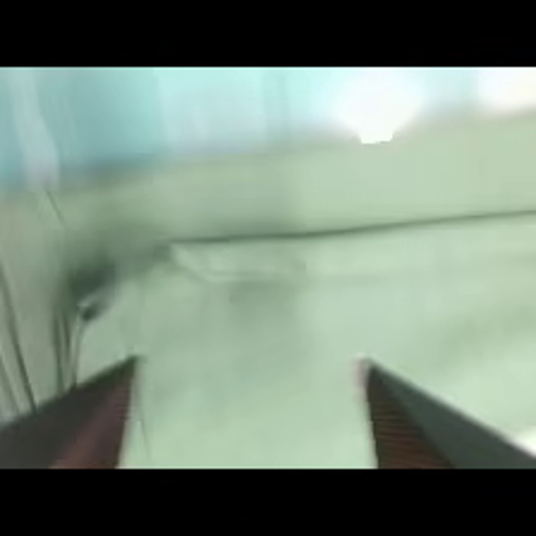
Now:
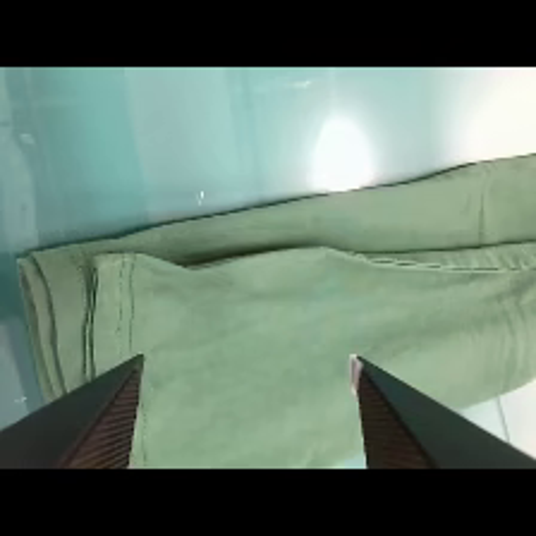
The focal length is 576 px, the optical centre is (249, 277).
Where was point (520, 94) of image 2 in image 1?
out of view
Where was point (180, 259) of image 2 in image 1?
moved
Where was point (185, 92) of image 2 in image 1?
out of view
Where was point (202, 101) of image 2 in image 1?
out of view
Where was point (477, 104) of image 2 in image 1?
out of view
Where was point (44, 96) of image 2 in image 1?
out of view
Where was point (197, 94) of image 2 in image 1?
out of view
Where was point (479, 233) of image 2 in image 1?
out of view
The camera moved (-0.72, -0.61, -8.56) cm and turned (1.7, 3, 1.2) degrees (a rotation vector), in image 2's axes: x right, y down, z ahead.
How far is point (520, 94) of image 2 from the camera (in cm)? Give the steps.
In image 1: out of view, so can't triangulate
Depth ~ 41.4 cm
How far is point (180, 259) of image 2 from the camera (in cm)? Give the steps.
In image 1: it moved, so can't triangulate
Depth ~ 29.9 cm
